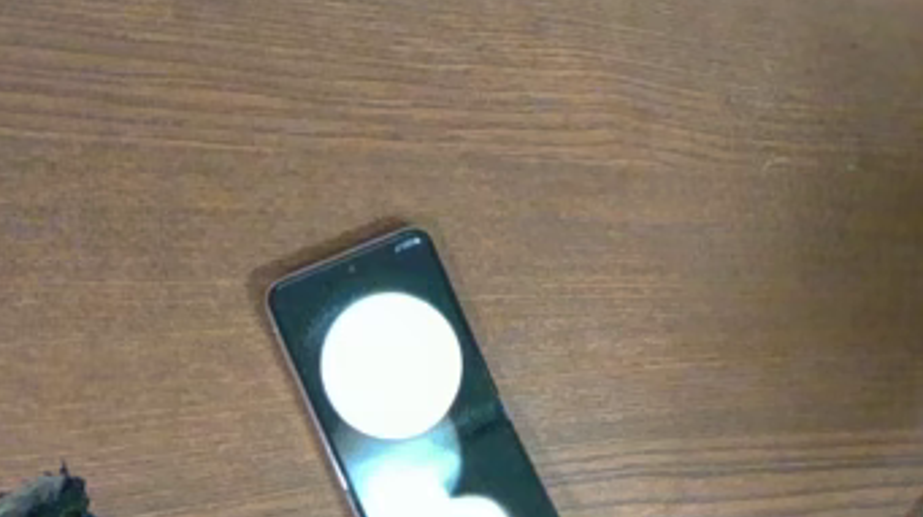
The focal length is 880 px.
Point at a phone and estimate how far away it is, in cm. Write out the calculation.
Pixel: (434, 466)
Endpoints: (347, 493), (506, 419)
Span in pixels = √((506 - 347)² + (493 - 419)²) = 175 px
Physical span ≈ 6.8 cm
Distance from the camera = focal length × physical span / span in pixels = 880 × 6.8 / 175 = 34.2 cm
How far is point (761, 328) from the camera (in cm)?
42.3
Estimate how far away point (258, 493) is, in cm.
32.2
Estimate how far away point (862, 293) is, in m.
0.45
